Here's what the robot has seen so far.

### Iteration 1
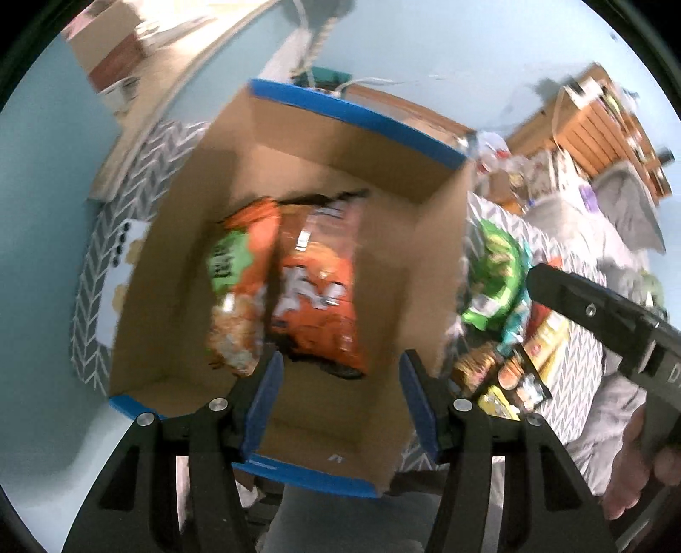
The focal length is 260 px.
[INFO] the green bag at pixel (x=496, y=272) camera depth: 26.7 cm

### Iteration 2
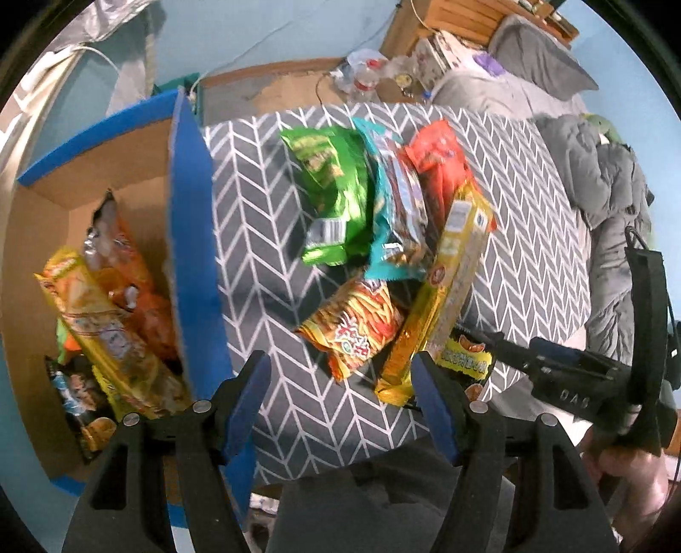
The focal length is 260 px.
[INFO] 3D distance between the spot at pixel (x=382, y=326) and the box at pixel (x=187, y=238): 15.5 cm
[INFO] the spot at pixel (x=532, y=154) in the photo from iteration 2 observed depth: 31.2 cm

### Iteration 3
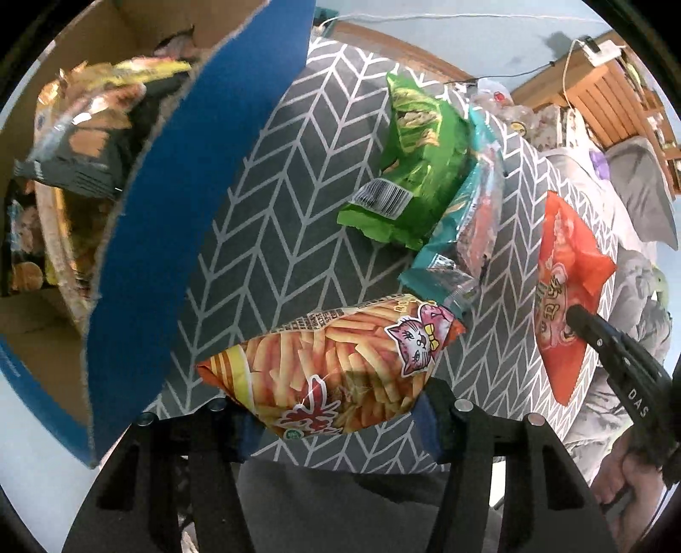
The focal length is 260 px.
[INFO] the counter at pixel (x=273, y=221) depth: 17.4 cm
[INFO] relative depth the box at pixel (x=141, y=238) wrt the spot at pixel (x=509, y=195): -12.7 cm
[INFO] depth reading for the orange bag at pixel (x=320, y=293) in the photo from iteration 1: 19.5 cm

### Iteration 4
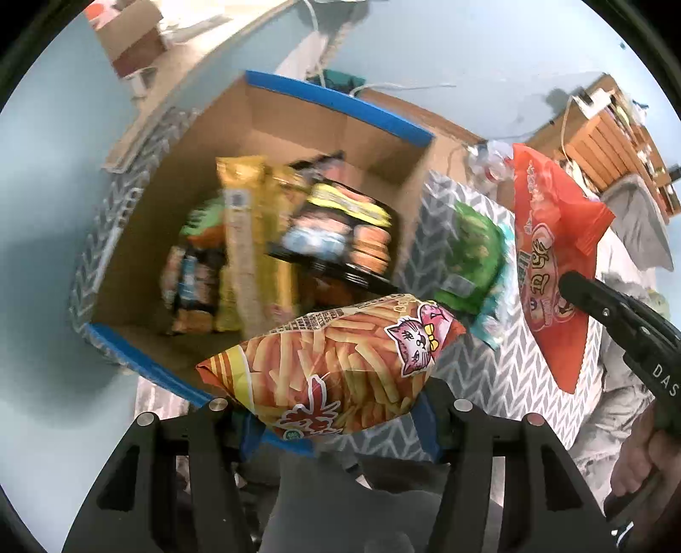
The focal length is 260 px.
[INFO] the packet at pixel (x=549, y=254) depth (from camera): 12.3 cm

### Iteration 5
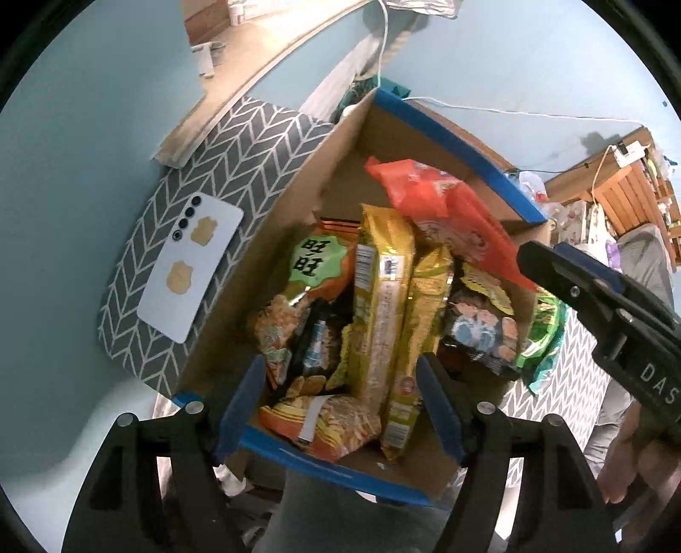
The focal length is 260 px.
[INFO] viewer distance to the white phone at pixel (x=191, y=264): 24.2 cm
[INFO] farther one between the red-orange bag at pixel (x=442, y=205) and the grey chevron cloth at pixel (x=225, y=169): the grey chevron cloth
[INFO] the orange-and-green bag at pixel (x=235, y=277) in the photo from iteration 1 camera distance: 19.9 cm

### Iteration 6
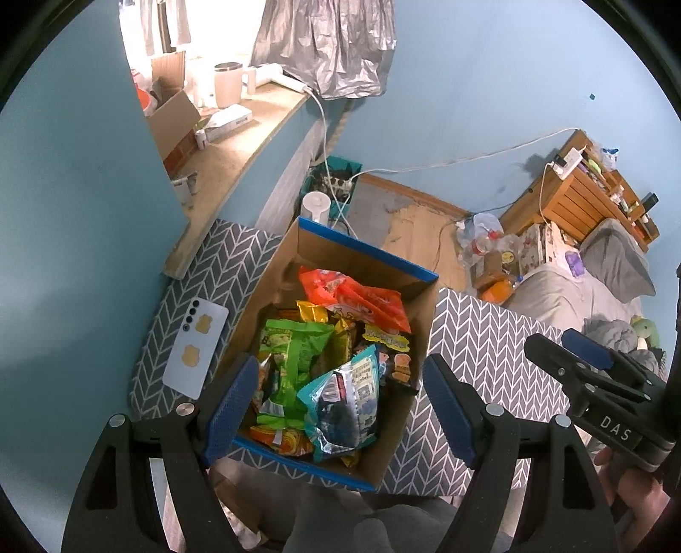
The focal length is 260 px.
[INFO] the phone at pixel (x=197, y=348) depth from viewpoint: 35.7 cm
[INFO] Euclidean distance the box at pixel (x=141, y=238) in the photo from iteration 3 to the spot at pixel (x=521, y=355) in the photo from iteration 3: 32.0 cm
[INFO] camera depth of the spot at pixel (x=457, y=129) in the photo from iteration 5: 110.9 cm
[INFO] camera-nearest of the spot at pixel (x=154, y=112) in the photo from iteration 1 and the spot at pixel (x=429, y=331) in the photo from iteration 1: the spot at pixel (x=429, y=331) in the photo from iteration 1
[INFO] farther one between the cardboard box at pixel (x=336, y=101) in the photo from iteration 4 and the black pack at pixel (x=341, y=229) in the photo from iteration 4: the cardboard box
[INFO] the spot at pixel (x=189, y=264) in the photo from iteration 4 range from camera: 19.2 cm
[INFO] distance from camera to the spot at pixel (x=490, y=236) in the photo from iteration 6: 110.0 cm
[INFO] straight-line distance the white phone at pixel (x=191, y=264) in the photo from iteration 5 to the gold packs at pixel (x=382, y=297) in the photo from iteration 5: 19.6 cm
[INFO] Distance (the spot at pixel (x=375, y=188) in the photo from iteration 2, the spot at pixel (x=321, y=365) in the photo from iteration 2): 16.0 cm
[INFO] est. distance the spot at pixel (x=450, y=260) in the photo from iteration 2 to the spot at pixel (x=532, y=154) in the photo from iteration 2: 33.3 cm
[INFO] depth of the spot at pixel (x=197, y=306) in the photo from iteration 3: 16.8 cm
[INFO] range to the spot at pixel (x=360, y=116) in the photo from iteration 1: 19.5 cm
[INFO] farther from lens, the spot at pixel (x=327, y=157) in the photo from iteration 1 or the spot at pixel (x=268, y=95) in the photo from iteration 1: the spot at pixel (x=327, y=157) in the photo from iteration 1
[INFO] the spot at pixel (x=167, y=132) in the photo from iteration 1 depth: 25.8 cm
